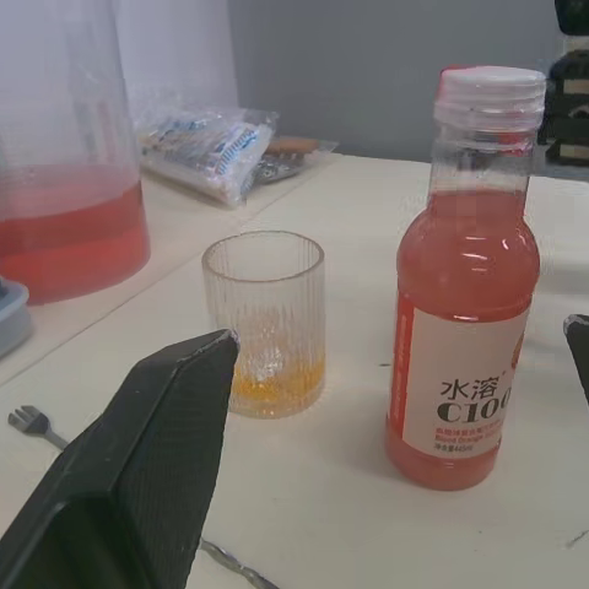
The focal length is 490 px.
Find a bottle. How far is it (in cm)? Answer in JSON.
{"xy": [469, 260], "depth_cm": 19.8}
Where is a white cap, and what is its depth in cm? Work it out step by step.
Pixel: (485, 97)
Edges: (438, 94), (543, 103)
Size in the image = √((543 − 438)² + (103 − 94)²) = 105 px
Actual size ≈ 3.9 cm
Depth = focal length × actual size ÷ size in the image = 490 × 3.9 ÷ 105 = 18.2 cm
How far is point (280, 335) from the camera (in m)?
0.264
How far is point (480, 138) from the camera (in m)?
0.179
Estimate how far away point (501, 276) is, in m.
0.196
